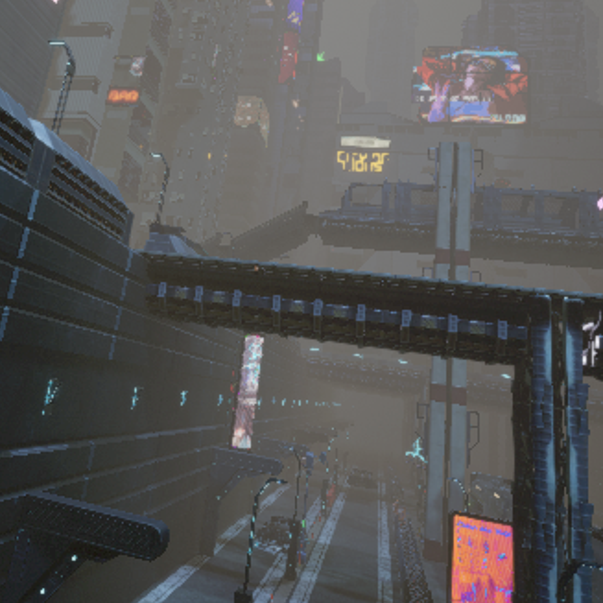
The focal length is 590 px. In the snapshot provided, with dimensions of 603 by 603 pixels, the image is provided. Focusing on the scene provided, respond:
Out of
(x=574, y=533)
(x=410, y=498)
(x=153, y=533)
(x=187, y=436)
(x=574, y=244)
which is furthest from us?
(x=410, y=498)

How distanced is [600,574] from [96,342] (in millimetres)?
18248

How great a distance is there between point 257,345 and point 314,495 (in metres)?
21.4

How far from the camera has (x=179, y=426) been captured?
27628 millimetres

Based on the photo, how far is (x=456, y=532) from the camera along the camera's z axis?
40.5 m

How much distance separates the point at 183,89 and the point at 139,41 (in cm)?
1467

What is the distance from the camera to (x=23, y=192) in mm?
12482

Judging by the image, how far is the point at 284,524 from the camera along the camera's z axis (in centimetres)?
3825

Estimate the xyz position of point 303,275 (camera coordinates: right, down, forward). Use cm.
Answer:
(-4, -95, 1966)

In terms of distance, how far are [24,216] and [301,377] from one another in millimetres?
54882

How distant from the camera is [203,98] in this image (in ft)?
234

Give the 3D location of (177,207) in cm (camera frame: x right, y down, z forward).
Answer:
(-1518, -1153, 6987)

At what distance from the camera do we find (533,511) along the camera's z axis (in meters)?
18.3

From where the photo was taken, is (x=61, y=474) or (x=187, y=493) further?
(x=187, y=493)

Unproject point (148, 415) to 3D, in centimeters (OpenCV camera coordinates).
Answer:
(-592, 421, 2293)

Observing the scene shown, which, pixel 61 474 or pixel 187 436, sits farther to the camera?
pixel 187 436

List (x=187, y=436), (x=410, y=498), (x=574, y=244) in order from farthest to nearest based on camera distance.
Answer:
(x=410, y=498), (x=574, y=244), (x=187, y=436)

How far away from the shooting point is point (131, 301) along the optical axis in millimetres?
19439

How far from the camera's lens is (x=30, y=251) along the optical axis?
13.2 m

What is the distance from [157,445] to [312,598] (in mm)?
10460

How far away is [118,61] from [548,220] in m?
40.8

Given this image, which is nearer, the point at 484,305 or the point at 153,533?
the point at 153,533

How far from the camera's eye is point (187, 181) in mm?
70233
